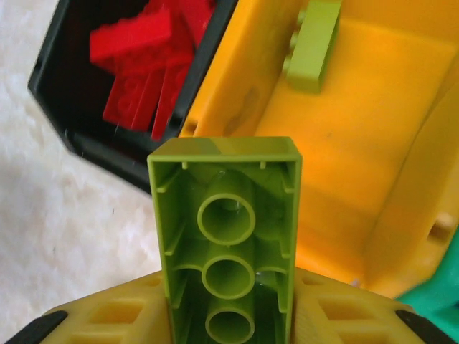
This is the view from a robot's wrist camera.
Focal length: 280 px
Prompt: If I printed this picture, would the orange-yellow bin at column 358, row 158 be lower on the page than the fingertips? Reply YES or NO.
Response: NO

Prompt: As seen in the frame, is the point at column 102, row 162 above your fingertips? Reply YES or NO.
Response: YES

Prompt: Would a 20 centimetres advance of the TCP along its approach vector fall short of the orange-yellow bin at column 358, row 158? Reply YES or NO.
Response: NO

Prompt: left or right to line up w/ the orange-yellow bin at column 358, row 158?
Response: right

